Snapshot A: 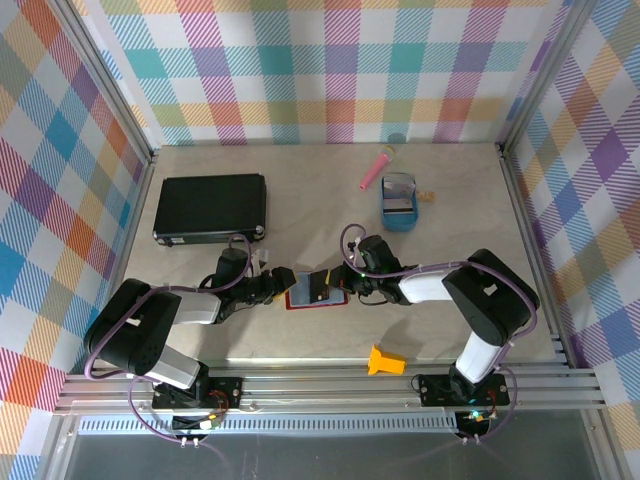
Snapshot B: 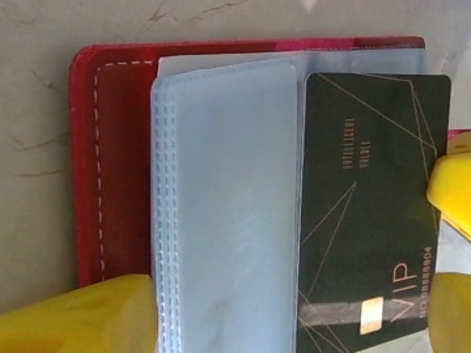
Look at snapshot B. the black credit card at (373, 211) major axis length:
8.4 cm
